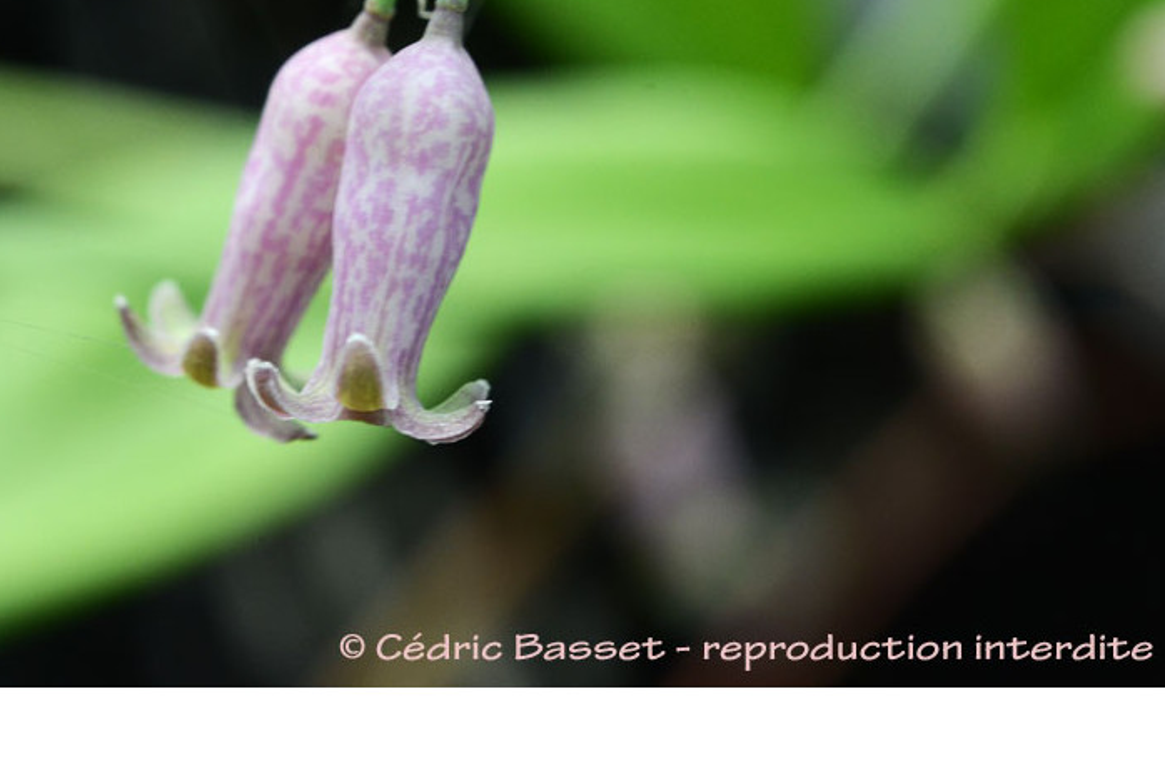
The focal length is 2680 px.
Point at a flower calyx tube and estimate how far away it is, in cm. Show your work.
Location: (398, 242)
Endpoints: (359, 419), (449, 9)
Apparent span = sqrt((449 - 359)**2 + (419 - 9)**2) = 420 px
Physical span ~ 1.7 cm
Depth = focal length * physical span / apparent span = 2680 * 1.7 / 420 = 10.8 cm
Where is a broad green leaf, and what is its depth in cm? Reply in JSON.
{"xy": [142, 464], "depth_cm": 18.2}
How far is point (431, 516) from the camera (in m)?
0.21
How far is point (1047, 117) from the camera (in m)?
0.19
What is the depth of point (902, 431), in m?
0.19
